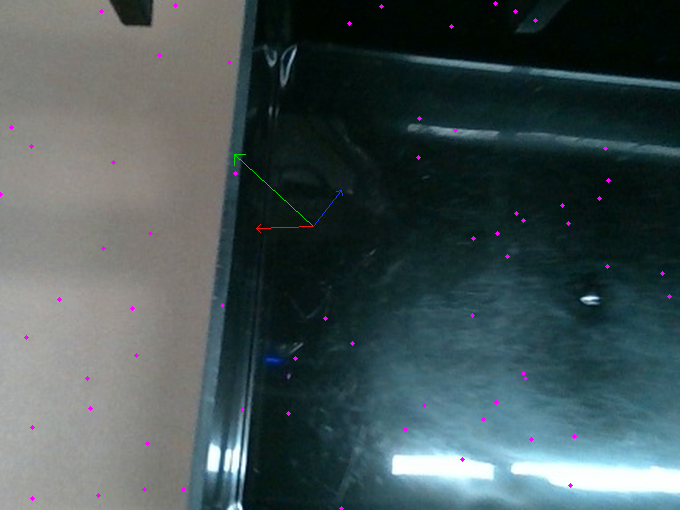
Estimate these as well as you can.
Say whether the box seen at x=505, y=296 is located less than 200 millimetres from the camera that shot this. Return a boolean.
False
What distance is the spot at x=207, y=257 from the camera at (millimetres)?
271
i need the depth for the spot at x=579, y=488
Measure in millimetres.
268
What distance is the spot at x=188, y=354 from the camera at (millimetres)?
261
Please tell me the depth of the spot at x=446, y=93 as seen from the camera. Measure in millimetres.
299
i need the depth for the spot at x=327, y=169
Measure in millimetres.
284
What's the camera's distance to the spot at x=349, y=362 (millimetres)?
267
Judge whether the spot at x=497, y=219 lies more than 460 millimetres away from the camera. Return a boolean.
False
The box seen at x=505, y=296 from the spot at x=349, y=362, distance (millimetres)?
77
